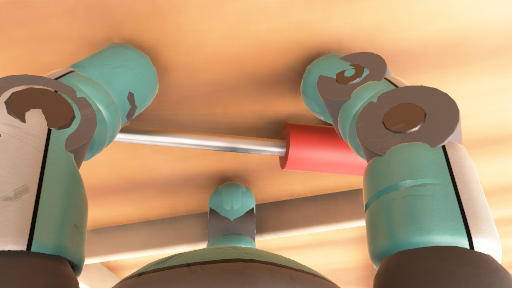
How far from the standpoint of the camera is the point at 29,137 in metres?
0.066

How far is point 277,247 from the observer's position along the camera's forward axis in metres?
0.224

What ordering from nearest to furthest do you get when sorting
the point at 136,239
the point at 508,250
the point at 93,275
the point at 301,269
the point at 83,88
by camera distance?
the point at 301,269, the point at 83,88, the point at 136,239, the point at 93,275, the point at 508,250

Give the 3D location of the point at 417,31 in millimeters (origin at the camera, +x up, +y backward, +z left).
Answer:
(38, -113, -55)

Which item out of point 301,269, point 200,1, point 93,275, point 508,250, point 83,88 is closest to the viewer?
point 301,269

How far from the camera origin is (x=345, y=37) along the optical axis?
4.48 inches

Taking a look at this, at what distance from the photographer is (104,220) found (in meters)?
0.190

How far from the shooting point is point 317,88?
102 mm

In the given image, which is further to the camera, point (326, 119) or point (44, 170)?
point (326, 119)

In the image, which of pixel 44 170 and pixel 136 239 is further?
pixel 136 239

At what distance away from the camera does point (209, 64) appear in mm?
119

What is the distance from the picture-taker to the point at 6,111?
0.067 metres

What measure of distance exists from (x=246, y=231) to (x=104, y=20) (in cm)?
9.9

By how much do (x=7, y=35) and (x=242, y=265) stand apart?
120 millimetres

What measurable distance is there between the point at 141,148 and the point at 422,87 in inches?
4.54

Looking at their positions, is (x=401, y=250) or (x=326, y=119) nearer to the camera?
(x=401, y=250)

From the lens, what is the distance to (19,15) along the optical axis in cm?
10.4

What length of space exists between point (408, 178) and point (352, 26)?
6.4 cm

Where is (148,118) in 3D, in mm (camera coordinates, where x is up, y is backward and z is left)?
(10, -136, 44)

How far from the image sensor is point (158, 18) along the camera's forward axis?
0.349ft

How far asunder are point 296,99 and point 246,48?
3.0cm

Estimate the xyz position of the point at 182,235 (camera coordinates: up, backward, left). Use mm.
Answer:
(-50, -181, 40)

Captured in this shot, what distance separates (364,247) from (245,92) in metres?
0.157
